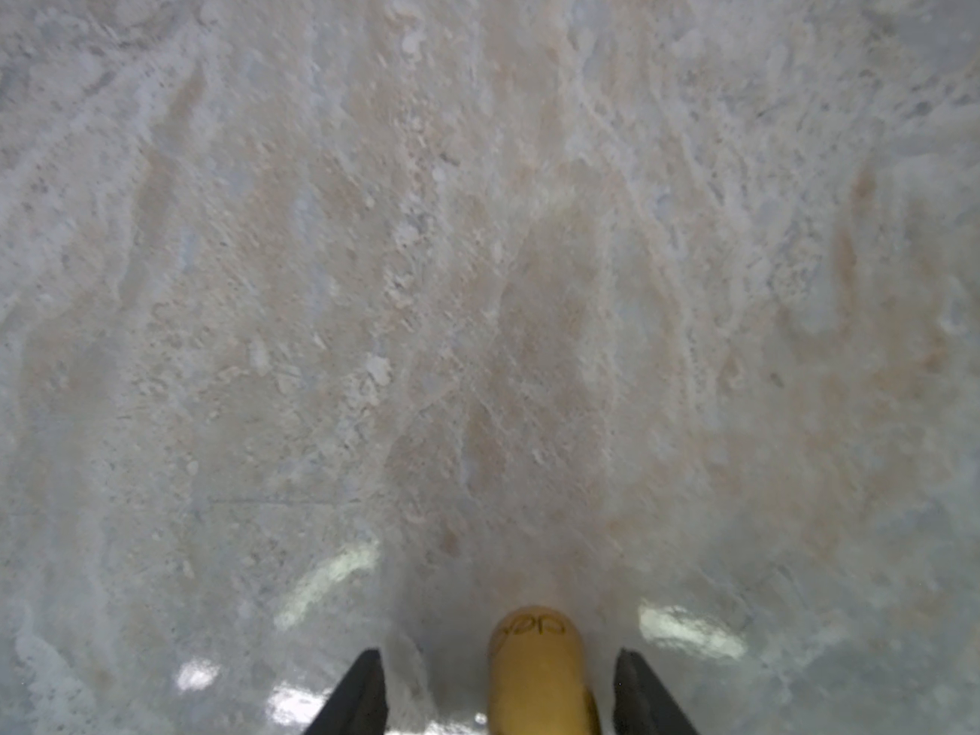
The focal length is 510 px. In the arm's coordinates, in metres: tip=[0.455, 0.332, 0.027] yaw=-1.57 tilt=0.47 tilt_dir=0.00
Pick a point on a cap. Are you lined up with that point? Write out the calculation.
Cap: pixel (544, 718)
Going straight down, the gripper lands at: (510, 677)
Error right in the image ≈ 0.005 m
Error up in the image ≈ 0.006 m (as if seen from straight overhead; perspective puts the point's pixel below the landing spot)
Image right, in the arm's axes = (cos(yaw), sin(yaw)) = (cos(-1.57), sin(-1.57)) = (0.001, -1.000)
Image up, in the arm's axes = (-sin(yaw), cos(yaw)) = (1.000, 0.001)
Move = error right × image right + error up × image up = 0.005 × (0.001, -1.000) + 0.006 × (1.000, 0.001) = (0.006, -0.005) m
Target = tip + move = (0.455, 0.332) + (0.006, -0.005) = (0.461, 0.327) m
Length of the move = √(0.006² + (-0.005)²) = 0.008 m
Lined up (within 0.02 m)? 0.008 < 0.02, so yes
